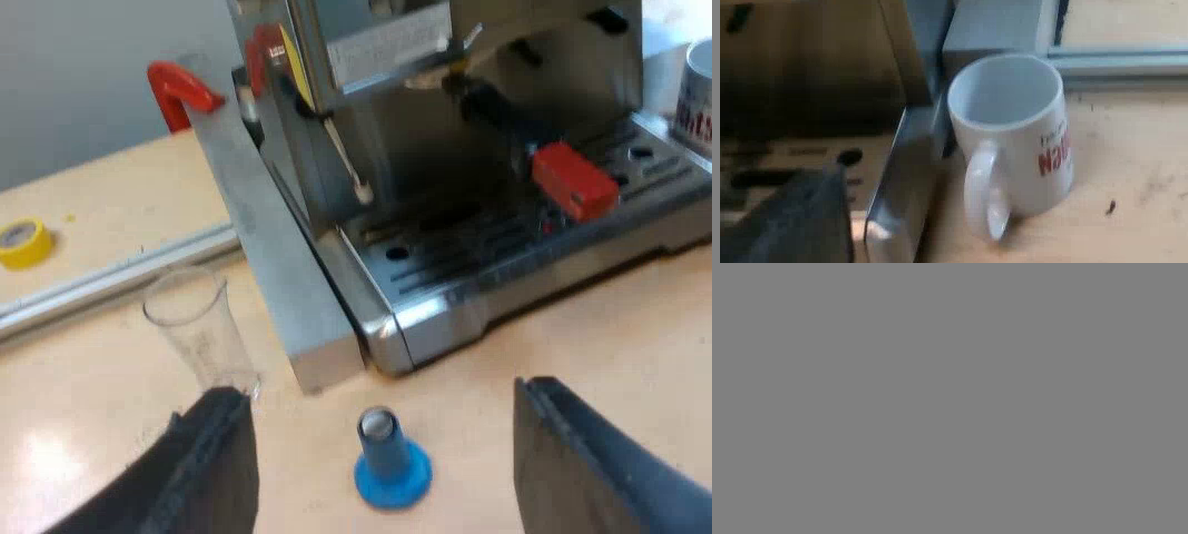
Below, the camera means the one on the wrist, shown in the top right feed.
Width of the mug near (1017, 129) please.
My estimate is 76mm.
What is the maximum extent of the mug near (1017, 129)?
Around 118mm long.
